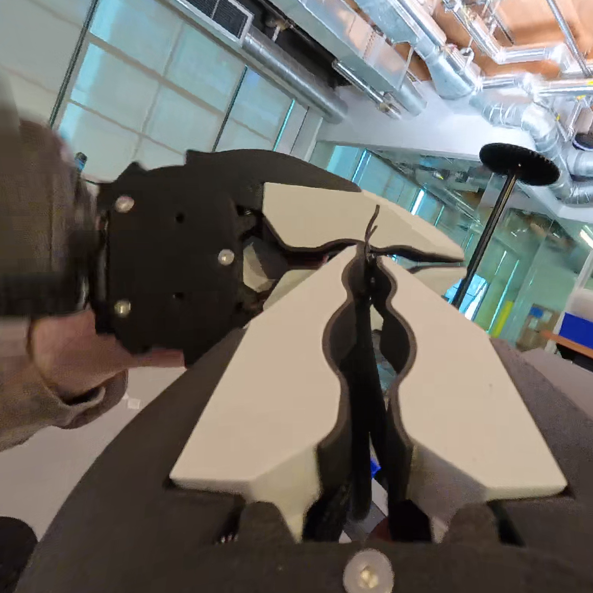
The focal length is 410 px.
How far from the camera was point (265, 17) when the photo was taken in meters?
4.747

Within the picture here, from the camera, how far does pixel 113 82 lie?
187.49 inches

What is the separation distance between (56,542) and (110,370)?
0.169 metres

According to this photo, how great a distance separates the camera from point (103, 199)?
0.172 metres

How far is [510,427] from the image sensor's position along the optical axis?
0.221ft

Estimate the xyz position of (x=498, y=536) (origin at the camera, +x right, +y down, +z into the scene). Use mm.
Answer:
(29, 34, 53)

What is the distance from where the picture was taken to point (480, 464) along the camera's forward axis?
0.063 meters

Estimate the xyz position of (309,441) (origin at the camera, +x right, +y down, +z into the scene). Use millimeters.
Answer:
(3, 25, 71)

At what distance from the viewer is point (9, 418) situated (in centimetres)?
23.5

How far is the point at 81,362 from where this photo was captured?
0.710 ft

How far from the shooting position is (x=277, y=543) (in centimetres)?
5.5

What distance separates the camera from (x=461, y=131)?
3.617 meters

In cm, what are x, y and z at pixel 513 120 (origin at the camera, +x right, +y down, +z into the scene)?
(174.4, -138.7, 298.4)
